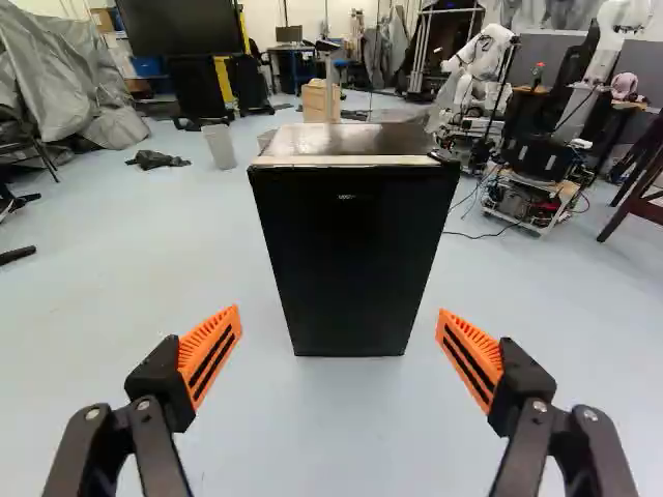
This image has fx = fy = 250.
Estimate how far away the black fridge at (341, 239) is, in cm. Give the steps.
True span ≈ 45.7 cm
Edge pixels: (265, 240), (439, 239)
Span in the image = √((439 − 265)² + (240 − 239)²) = 174 px
Depth = focal length × true span ÷ span in the image = 250 × 45.7 ÷ 174 = 65.7 cm
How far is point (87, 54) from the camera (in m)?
2.497
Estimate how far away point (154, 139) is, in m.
3.692
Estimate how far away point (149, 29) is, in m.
3.057
